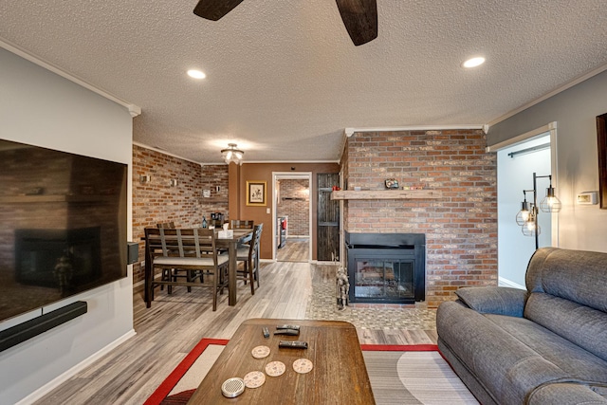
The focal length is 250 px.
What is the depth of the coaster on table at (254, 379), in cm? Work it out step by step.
Edges: (243, 379), (265, 379)
Actual size ≈ 10.5 cm
Apparent size = 265 - 243 = 22 px
Distance = focal length * actual size / apparent size = 250 * 10.5 / 22 = 119.3 cm
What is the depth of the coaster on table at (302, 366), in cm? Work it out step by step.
Edges: (292, 366), (313, 366)
Actual size ≈ 10.9 cm
Apparent size = 313 - 292 = 21 px
Distance = focal length * actual size / apparent size = 250 * 10.9 / 21 = 129.8 cm
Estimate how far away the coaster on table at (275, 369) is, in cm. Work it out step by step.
Edges: (264, 369), (286, 369)
Actual size ≈ 10.7 cm
Apparent size = 286 - 264 = 22 px
Distance = focal length * actual size / apparent size = 250 * 10.7 / 22 = 121.6 cm
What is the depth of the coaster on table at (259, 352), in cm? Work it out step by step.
Edges: (251, 352), (270, 352)
Actual size ≈ 10.8 cm
Apparent size = 270 - 251 = 19 px
Distance = focal length * actual size / apparent size = 250 * 10.8 / 19 = 142.1 cm
